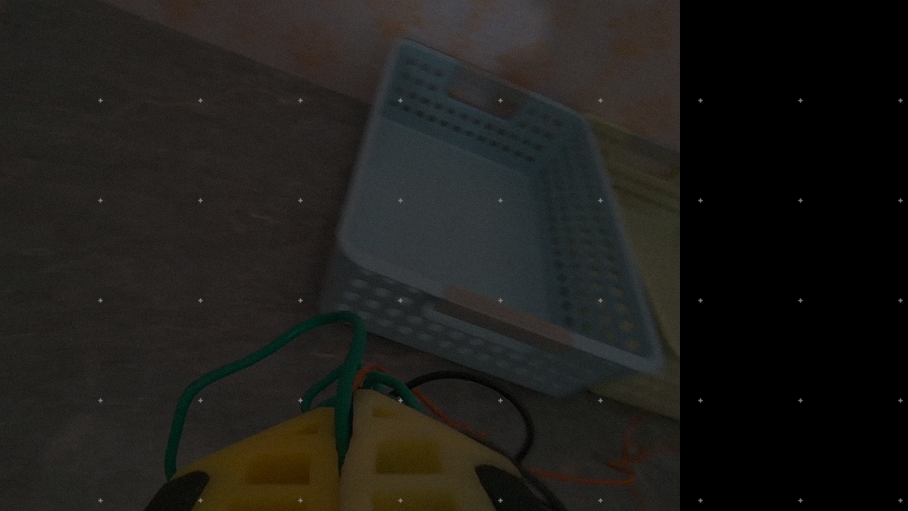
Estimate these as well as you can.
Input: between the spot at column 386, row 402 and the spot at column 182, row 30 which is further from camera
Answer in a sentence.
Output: The spot at column 182, row 30 is further away.
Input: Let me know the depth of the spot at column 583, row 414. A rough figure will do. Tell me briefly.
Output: About 32cm.
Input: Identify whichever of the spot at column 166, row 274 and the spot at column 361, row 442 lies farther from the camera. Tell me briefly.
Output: Probably the spot at column 166, row 274.
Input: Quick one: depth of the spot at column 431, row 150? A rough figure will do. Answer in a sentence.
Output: The camera is 46cm from the spot at column 431, row 150.
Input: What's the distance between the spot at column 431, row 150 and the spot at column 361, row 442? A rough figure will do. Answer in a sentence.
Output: It comes to 43cm.
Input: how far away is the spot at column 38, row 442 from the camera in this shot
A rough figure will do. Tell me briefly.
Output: 21cm.
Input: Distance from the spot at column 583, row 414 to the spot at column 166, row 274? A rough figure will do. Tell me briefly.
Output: ~32cm
